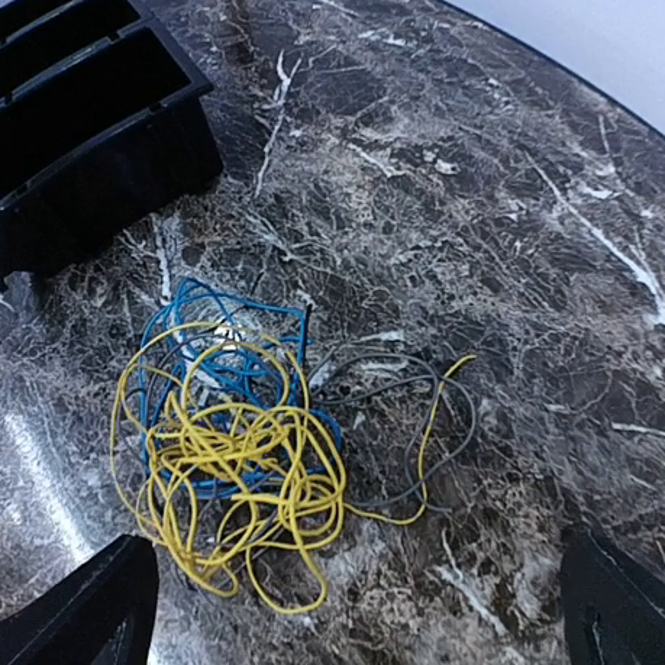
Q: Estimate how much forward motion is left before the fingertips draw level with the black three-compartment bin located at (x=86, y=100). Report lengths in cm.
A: ~28 centimetres
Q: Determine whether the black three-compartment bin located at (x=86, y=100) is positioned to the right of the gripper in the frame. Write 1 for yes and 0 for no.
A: 0
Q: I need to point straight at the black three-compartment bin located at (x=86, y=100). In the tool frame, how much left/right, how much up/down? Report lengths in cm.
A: left 20 centimetres, then up 10 centimetres
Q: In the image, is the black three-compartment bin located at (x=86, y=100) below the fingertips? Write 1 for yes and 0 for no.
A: 0
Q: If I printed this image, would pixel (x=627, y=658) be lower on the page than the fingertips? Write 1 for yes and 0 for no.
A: 1
